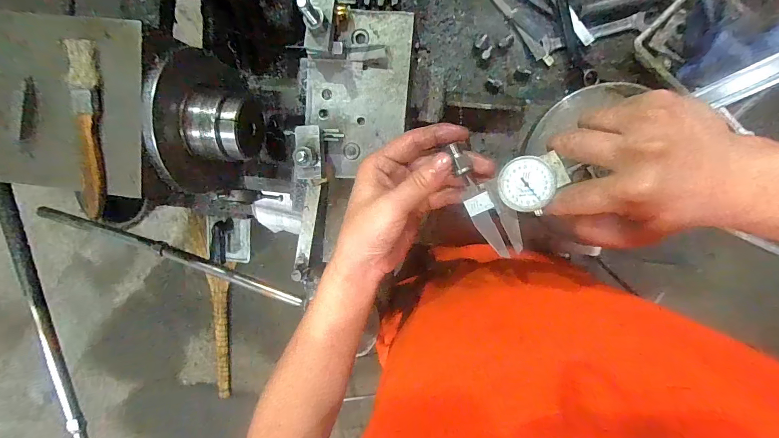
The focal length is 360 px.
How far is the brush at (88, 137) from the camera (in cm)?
31.9
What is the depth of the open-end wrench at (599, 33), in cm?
53.4
